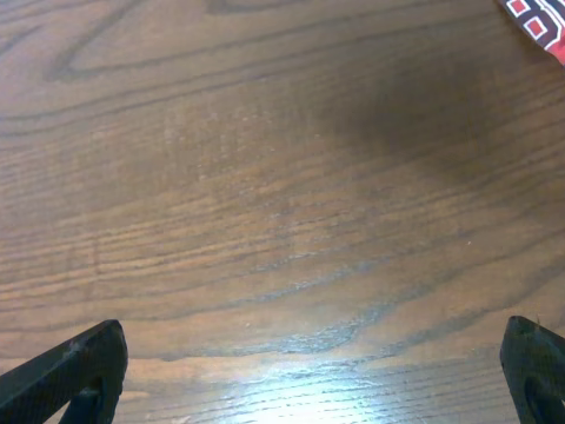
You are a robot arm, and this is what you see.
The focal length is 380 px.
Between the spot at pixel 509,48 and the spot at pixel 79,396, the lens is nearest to the spot at pixel 79,396.
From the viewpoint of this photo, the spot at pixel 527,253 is 19.8 centimeters away.
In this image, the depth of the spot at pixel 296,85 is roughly 24.9 centimeters.
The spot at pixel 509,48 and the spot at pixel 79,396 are 25.6 centimeters apart.
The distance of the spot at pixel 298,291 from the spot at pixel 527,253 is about 13.1 centimeters.
